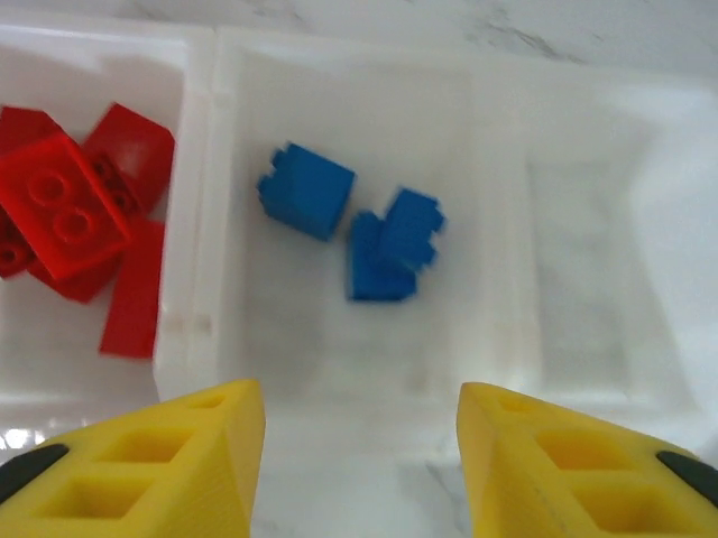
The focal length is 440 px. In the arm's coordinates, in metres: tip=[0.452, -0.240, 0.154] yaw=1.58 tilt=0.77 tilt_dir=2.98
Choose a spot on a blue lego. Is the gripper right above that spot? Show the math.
Blue lego: pixel (305, 195)
Spot straight below the gripper: (318, 386)
Gap right in the picture ≈ -0.012 m
Gap up in the picture ≈ 0.083 m
Picture right, in the arm's axes = (cos(yaw), sin(yaw)) = (cos(1.58), sin(1.58)) = (-0.009, 1.000)
Picture up, in the arm's axes = (-sin(yaw), cos(yaw)) = (-1.000, -0.009)
Move = gap right · picture right + gap up · picture up = -0.012 · (-0.009, 1.000) + 0.083 · (-1.000, -0.009) = (-0.083, -0.013) m
Goal = tip + move = (0.452, -0.240) + (-0.083, -0.013) = (0.369, -0.253) m
Length of the move = √((-0.083)² + (-0.013)²) = 0.084 m
Lined up (within 0.02 m)? 0.084 ≥ 0.02, so no
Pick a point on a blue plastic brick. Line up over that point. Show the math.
Blue plastic brick: pixel (415, 218)
Spot straight below the gripper: (318, 386)
Gap right in the picture ≈ 0.035 m
Gap up in the picture ≈ 0.072 m
Picture right, in the arm's axes = (cos(yaw), sin(yaw)) = (cos(1.58), sin(1.58)) = (-0.009, 1.000)
Picture up, in the arm's axes = (-sin(yaw), cos(yaw)) = (-1.000, -0.009)
Move = gap right · picture right + gap up · picture up = 0.035 · (-0.009, 1.000) + 0.072 · (-1.000, -0.009) = (-0.072, 0.034) m
Goal = tip + move = (0.452, -0.240) + (-0.072, 0.034) = (0.380, -0.206) m
Length of the move = √((-0.072)² + 0.034²) = 0.080 m
Lined up to begin with (within 0.02 m)? 0.080 ≥ 0.02, so no
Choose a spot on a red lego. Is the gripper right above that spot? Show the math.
Red lego: pixel (130, 327)
Spot straight below the gripper: (318, 386)
Gap right in the picture ≈ -0.086 m
Gap up in the picture ≈ 0.024 m
Picture right, in the arm's axes = (cos(yaw), sin(yaw)) = (cos(1.58), sin(1.58)) = (-0.009, 1.000)
Picture up, in the arm's axes = (-sin(yaw), cos(yaw)) = (-1.000, -0.009)
Move = gap right · picture right + gap up · picture up = -0.086 · (-0.009, 1.000) + 0.024 · (-1.000, -0.009) = (-0.023, -0.086) m
Goal = tip + move = (0.452, -0.240) + (-0.023, -0.086) = (0.429, -0.326) m
Length of the move = √((-0.023)² + (-0.086)²) = 0.089 m
Lined up (within 0.02 m)? 0.089 ≥ 0.02, so no
